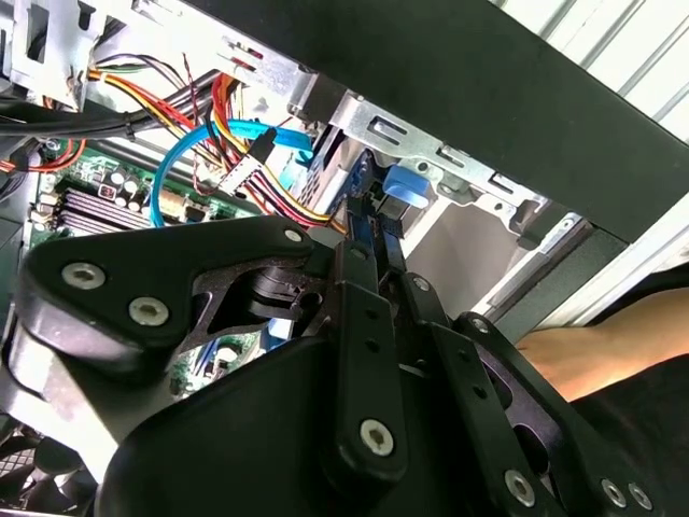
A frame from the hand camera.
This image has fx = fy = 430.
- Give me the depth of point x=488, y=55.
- 11.7 centimeters
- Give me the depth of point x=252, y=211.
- 33.2 centimeters
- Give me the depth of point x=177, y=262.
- 8.1 centimeters
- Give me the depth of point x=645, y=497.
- 8.1 centimeters
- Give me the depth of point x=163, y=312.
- 7.0 centimeters
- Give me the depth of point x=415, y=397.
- 8.5 centimeters
